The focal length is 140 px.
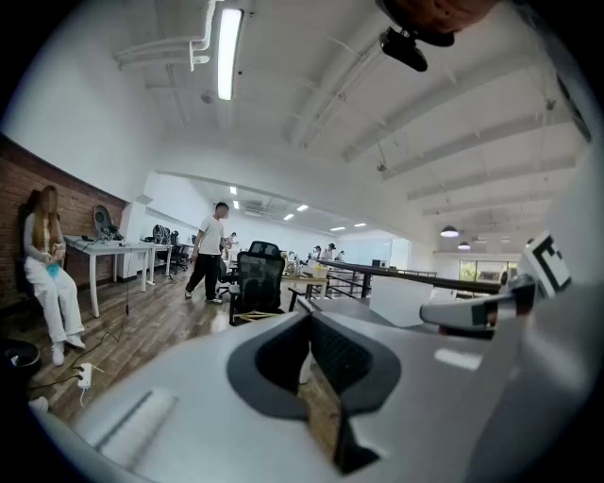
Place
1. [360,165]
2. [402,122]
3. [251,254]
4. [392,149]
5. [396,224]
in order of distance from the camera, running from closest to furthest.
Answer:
[251,254], [402,122], [392,149], [360,165], [396,224]

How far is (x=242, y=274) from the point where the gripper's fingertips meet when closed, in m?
1.42

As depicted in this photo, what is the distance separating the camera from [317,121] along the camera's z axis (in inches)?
82.65

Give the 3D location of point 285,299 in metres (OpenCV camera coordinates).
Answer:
(-0.498, 1.358, 3.119)

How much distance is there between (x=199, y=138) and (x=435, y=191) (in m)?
6.53

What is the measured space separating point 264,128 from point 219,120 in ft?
3.03

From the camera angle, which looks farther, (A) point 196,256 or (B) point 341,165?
(B) point 341,165

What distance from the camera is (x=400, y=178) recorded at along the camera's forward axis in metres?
3.78

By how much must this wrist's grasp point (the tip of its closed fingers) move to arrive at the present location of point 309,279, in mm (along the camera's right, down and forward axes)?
(19, 491, 1830)

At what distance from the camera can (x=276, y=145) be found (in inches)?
107.07

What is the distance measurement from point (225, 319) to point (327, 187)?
3.29 m

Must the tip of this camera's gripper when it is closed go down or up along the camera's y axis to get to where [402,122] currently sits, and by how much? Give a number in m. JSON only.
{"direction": "up", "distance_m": 2.226}

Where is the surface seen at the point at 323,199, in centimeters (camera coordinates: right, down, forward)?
(37.0, -94.9, 318.9)

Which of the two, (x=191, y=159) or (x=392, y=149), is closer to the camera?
(x=191, y=159)

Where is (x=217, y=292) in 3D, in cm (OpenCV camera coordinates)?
(-187.3, 109.6, 259.6)

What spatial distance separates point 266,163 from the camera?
8.668 feet

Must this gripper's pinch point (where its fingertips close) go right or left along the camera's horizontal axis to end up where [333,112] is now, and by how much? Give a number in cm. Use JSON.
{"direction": "right", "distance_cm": 43.1}

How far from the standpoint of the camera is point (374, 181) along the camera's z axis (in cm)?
397.3

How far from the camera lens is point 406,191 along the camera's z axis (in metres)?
4.31

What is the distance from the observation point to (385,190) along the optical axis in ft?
13.88

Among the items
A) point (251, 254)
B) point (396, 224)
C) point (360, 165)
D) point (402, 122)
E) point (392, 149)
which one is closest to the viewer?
point (251, 254)

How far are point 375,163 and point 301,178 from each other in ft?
7.08

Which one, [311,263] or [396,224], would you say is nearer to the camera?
[311,263]

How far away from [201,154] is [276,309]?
2.99m

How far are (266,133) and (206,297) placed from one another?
137.27 inches

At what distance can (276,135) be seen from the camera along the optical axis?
267.1 centimetres

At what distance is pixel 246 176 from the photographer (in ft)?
8.12
